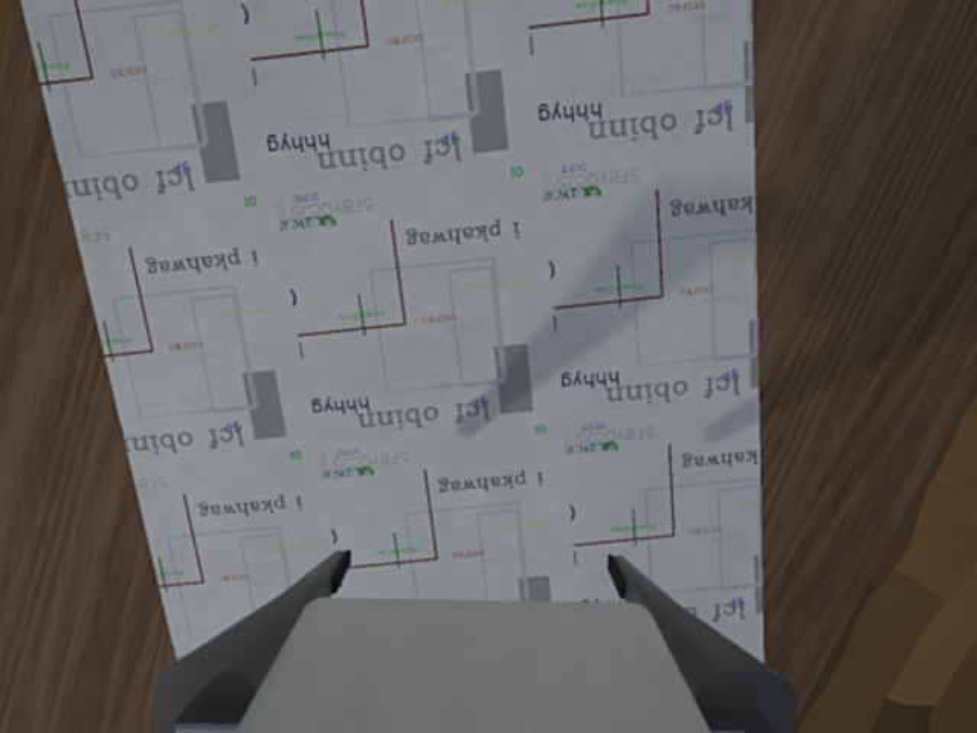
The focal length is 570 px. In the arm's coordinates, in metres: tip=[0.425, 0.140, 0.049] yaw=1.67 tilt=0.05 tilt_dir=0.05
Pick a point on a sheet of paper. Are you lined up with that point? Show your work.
Sheet of paper: at (423, 292)
Spot straight below the gripper: (480, 507)
Offset right in the image ≈ -0.020 m
Offset up in the image ≈ 0.072 m
Image right, in the arm's axes = (cos(yaw), sin(yaw)) = (cos(1.67), sin(1.67)) = (-0.099, 0.995)
Image up, in the arm's axes = (-sin(yaw), cos(yaw)) = (-0.995, -0.099)
Move = offset right · image right + offset up · image up = -0.020 · (-0.099, 0.995) + 0.072 · (-0.995, -0.099) = (-0.070, -0.027) m
New position = tip + move = (0.425, 0.140) + (-0.070, -0.027) = (0.355, 0.113) m
Distance to move = √((-0.070)² + (-0.027)²) = 0.075 m
Lined up (within 0.02 m)? 0.075 ≥ 0.02, so no
